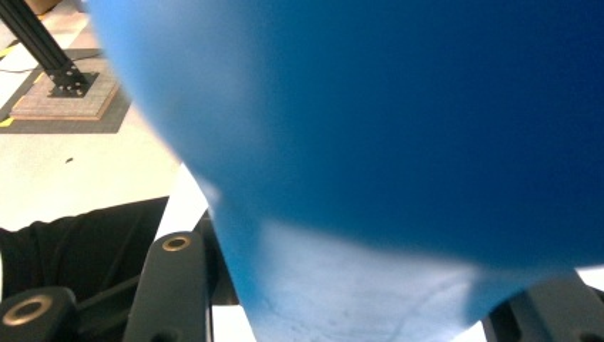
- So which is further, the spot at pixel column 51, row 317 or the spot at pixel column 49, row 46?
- the spot at pixel column 49, row 46
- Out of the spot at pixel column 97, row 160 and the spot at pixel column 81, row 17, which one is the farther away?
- the spot at pixel column 81, row 17
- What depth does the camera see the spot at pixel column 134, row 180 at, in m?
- 1.15 meters
